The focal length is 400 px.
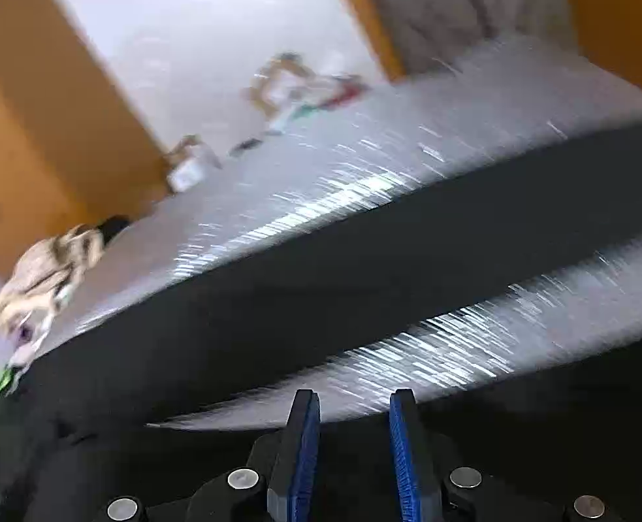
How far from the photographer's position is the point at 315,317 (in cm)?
25.2

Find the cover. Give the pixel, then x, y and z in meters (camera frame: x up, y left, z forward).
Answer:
[424, 343], at (-0.041, -0.052, 0.195)

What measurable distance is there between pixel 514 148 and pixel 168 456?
1.086 feet

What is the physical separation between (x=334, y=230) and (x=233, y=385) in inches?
5.60

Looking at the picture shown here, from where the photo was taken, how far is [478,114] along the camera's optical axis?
0.357 m

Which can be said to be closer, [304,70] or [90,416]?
[90,416]

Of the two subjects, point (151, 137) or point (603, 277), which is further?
point (151, 137)

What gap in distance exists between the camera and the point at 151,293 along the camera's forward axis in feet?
1.374

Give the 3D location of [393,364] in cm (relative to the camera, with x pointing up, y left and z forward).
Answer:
(-5.2, -3.6, 19.5)

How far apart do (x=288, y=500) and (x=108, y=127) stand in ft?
5.267

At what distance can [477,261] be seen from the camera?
217 millimetres

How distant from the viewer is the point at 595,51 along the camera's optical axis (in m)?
1.105

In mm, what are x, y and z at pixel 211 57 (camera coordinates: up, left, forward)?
(764, 417, 1338)

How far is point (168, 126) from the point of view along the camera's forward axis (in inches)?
60.90

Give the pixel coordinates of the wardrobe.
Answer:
[12,108]

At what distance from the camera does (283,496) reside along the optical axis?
0.069 m

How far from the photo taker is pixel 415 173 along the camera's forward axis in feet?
1.066

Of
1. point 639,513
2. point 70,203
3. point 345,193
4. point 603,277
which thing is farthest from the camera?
point 70,203

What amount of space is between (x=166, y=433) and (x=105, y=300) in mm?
338
